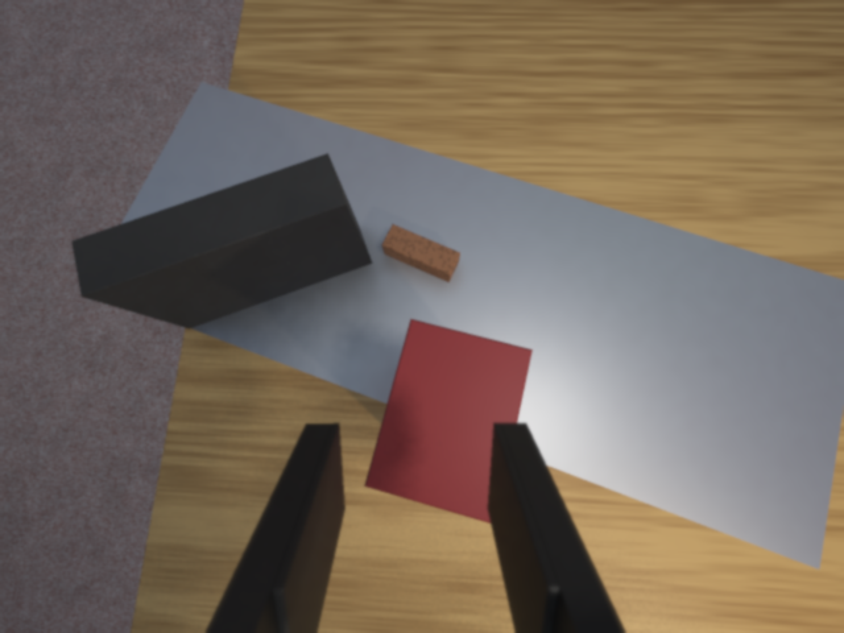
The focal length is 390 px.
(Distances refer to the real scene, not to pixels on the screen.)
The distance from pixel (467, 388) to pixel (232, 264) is 189 mm.
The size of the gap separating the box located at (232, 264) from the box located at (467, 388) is 96 mm.
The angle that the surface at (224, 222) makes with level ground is 0 degrees.
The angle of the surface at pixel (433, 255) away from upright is 90 degrees.
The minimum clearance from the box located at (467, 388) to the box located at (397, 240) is 70 mm.
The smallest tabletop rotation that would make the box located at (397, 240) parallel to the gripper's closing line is 25 degrees.
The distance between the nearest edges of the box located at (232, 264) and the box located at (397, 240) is 13 mm.
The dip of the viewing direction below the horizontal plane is 77 degrees.
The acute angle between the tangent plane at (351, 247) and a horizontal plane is 90 degrees.
